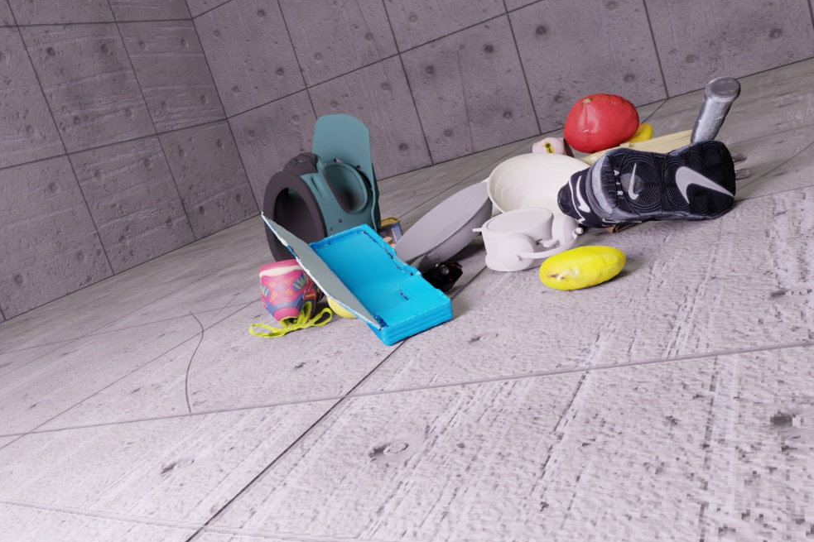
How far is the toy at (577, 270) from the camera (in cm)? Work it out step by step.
Opposite edges: (540, 279), (625, 256)
Real size across the line of sight ≈ 9.7 cm
Size in pixels = sqrt((625 - 540)^2 + (279 - 256)^2) = 88 px
Focal length ≈ 760 px
Depth = focal length * real size / size in pixels = 760 * 9.7 / 88 = 83.8 cm
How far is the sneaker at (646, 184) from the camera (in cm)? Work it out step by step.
Opposite edges: (558, 193), (736, 177)
Real size across the line of sight ≈ 22.8 cm
Size in pixels = sqrt((736 - 558)^2 + (193 - 177)^2) = 179 px
Depth = focal length * real size / size in pixels = 760 * 22.8 / 179 = 96.8 cm
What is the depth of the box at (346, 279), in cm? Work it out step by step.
Opposite edges: (261, 214), (404, 339)
Real size across the line of sight ≈ 23.1 cm
Size in pixels = sqrt((404 - 261)^2 + (339 - 214)^2) = 190 px
Depth = focal length * real size / size in pixels = 760 * 23.1 / 190 = 92.4 cm
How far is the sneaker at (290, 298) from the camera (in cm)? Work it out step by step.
Opposite edges: (254, 323), (328, 323)
Real size across the line of sight ≈ 10.6 cm
Size in pixels = 328 - 254 = 74 px
Depth = focal length * real size / size in pixels = 760 * 10.6 / 74 = 108.9 cm
